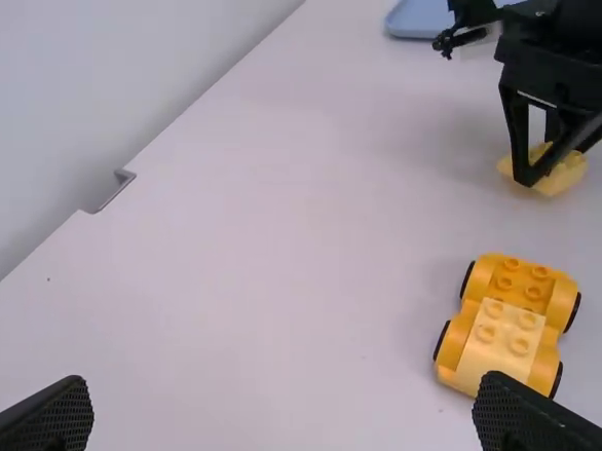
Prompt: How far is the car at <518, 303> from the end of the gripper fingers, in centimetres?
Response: 20.1 cm

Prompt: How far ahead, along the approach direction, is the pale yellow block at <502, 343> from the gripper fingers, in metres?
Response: 0.095 m

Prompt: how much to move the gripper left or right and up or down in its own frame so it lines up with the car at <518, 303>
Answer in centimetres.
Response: 14.1 cm right, then 6.1 cm down

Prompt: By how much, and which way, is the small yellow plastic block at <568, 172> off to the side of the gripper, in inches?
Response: 8.0 in right

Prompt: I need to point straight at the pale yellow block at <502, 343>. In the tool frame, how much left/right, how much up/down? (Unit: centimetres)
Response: 11.5 cm right, then 6.2 cm down

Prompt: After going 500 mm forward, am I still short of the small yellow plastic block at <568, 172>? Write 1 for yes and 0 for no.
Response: 0

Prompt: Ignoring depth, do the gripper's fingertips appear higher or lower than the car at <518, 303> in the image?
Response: lower

